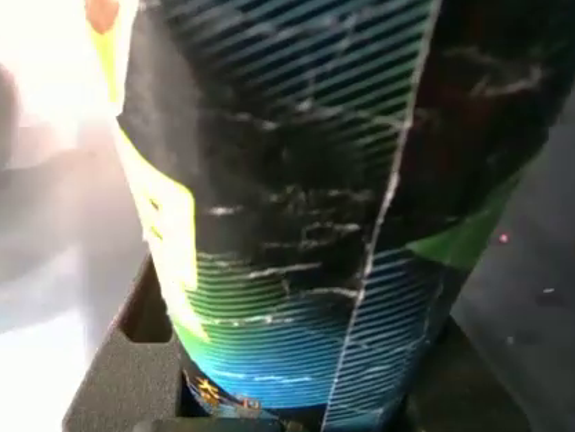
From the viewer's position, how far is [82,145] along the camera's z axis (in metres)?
0.307

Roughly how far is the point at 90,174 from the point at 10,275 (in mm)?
83

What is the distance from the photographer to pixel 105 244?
0.243 meters

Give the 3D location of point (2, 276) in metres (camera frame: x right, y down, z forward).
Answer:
(-0.157, 0.033, 0.231)

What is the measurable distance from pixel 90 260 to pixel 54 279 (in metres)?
0.021

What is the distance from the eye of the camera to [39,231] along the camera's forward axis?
25.3 centimetres

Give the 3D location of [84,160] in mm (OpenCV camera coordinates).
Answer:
(-139, -38, 295)

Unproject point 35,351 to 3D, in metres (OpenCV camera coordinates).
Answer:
(-0.120, 0.064, 0.201)

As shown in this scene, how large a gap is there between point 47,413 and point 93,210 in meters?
0.120

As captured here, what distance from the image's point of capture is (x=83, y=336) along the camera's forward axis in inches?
8.08

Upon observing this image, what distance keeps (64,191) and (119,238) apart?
0.064 m

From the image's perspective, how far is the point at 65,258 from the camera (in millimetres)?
238

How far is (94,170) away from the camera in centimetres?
28.7

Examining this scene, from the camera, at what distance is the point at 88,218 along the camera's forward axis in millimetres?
257

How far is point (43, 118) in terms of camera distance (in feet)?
1.098

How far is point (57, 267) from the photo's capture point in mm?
235
